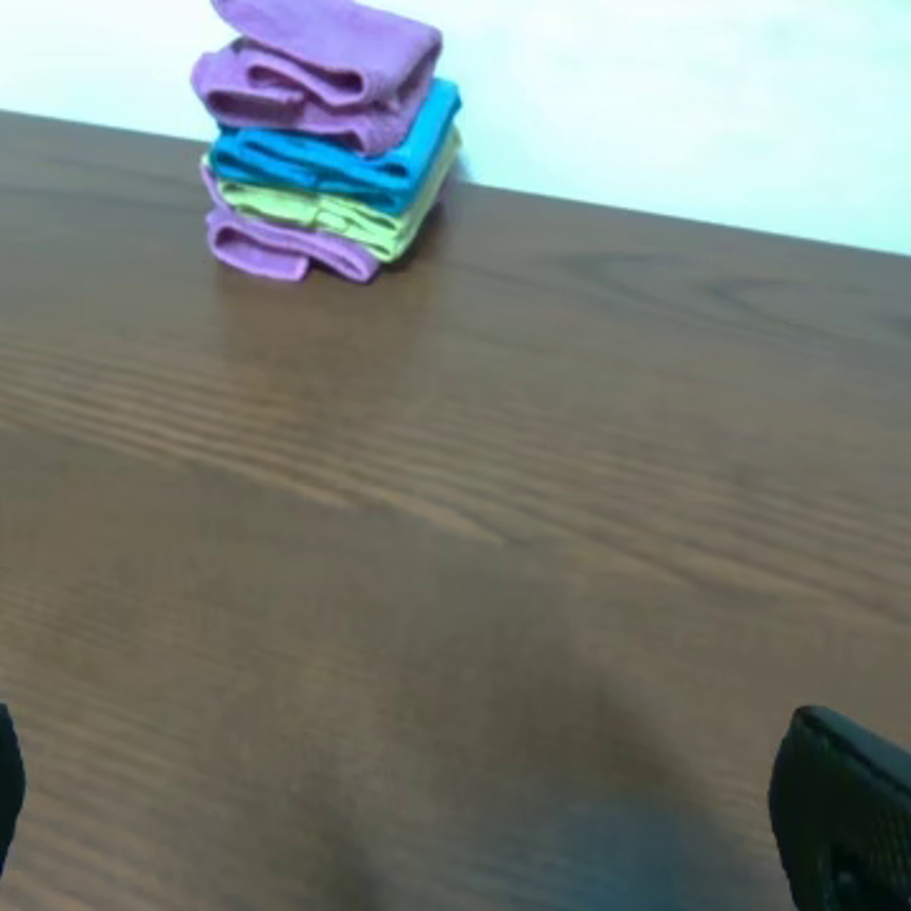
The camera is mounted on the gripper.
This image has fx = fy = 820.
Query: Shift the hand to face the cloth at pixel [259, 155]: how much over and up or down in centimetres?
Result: 7.2 cm left; 2.3 cm up
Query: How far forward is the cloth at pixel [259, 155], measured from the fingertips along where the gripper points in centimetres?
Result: Roughly 40.7 cm
